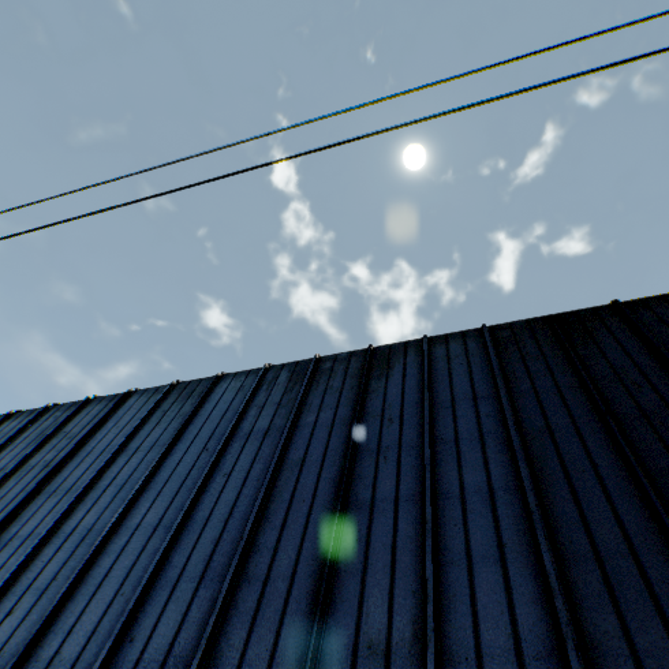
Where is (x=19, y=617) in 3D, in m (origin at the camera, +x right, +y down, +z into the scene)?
(-4.84, 4.43, 6.82)

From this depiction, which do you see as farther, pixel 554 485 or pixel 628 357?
pixel 628 357

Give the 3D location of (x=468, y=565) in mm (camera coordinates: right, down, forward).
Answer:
(1717, 2970, 5189)

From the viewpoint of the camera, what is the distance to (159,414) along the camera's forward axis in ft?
37.5

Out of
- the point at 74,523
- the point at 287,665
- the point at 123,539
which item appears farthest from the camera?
the point at 74,523

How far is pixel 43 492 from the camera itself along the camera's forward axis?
32.3ft

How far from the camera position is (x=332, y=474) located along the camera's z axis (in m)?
7.47

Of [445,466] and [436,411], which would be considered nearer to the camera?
[445,466]

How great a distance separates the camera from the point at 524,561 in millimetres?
4999

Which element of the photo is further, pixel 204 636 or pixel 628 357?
pixel 628 357

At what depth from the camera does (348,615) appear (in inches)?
202

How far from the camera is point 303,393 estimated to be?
396 inches

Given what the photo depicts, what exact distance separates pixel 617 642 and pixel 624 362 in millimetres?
5192

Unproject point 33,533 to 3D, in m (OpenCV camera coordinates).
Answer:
(-5.77, 3.89, 8.63)

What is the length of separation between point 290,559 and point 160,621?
6.27ft

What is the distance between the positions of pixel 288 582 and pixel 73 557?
431cm

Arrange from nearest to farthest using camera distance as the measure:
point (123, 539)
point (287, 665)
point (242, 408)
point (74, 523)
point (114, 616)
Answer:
point (287, 665) → point (114, 616) → point (123, 539) → point (74, 523) → point (242, 408)

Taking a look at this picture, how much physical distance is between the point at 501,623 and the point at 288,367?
317 inches

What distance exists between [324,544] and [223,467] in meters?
3.17

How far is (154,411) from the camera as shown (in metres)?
11.6

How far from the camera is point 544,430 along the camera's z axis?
681 centimetres

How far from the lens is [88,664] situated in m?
5.72

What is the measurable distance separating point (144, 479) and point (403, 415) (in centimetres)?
535
